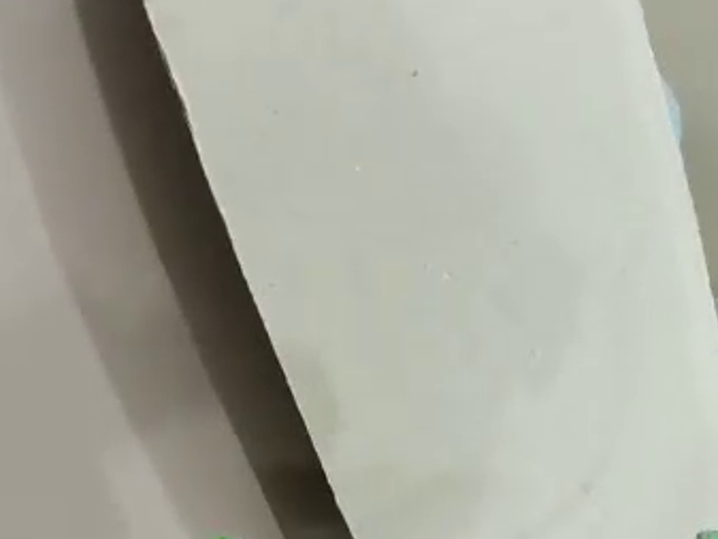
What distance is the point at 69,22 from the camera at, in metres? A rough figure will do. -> 0.18 m
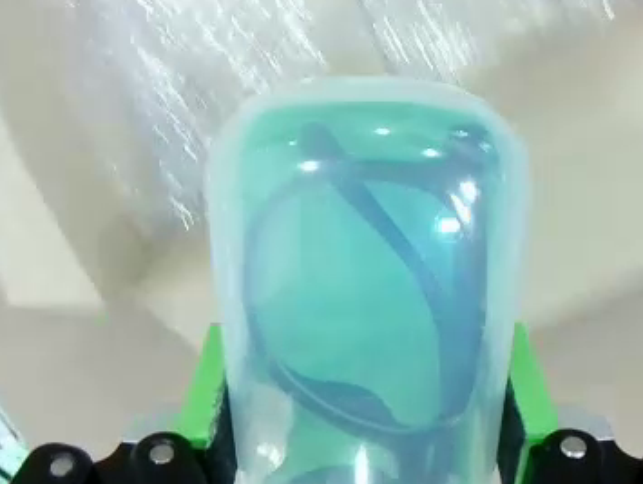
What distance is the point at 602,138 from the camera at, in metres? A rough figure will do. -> 0.22 m
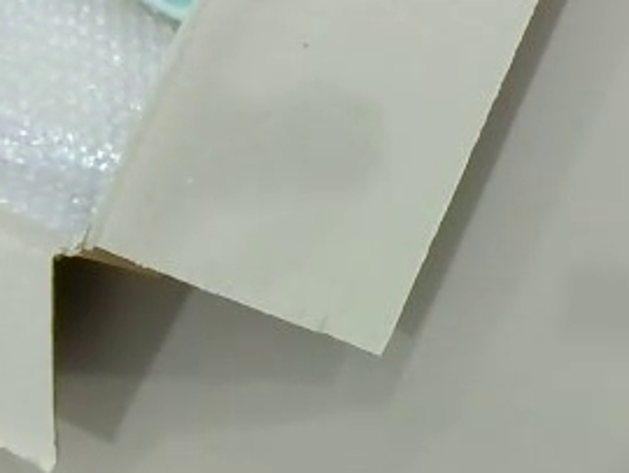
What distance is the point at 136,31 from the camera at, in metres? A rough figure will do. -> 0.42 m
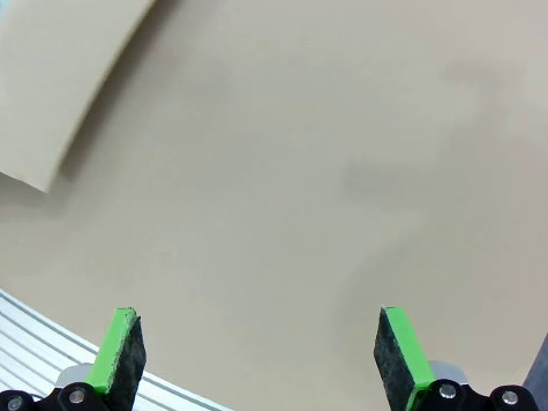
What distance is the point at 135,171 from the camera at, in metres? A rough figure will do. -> 0.39 m
